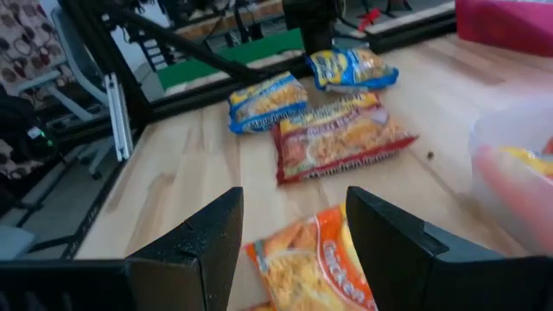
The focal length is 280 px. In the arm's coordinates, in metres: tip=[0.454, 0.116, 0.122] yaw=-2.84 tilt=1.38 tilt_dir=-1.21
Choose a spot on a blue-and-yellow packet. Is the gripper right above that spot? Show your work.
Blue-and-yellow packet: pixel (350, 70)
Where the gripper would land: below the image
Offset right in the image ≈ 0.084 m
Offset up in the image ≈ 0.333 m
Image right, in the arm's axes = (cos(yaw), sin(yaw)) = (cos(-2.84), sin(-2.84)) = (-0.955, -0.297)
Image up, in the arm's axes = (-sin(yaw), cos(yaw)) = (0.297, -0.955)
Move = offset right × image right + offset up × image up = 0.084 × (-0.955, -0.297) + 0.333 × (0.297, -0.955) = (0.019, -0.343) m
Target = tip + move = (0.454, 0.116) + (0.019, -0.343) = (0.473, -0.227) m
Distance to move = √(0.019² + (-0.343)²) = 0.344 m
Lined up (within 0.02 m)? 0.344 ≥ 0.02, so no
